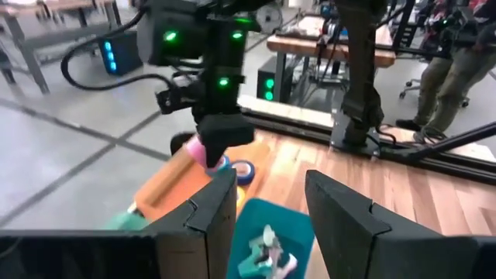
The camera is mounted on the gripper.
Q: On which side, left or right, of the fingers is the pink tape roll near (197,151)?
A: left
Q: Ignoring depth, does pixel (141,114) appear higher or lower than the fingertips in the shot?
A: higher
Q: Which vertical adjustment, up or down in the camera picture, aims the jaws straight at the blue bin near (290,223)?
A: down
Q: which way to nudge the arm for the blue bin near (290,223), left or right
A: right
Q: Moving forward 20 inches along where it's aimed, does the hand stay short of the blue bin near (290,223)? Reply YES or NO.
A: NO
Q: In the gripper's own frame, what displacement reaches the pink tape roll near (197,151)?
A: left: 3.6 inches, then down: 3.6 inches, then forward: 10.3 inches
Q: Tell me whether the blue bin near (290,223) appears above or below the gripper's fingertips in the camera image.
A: below
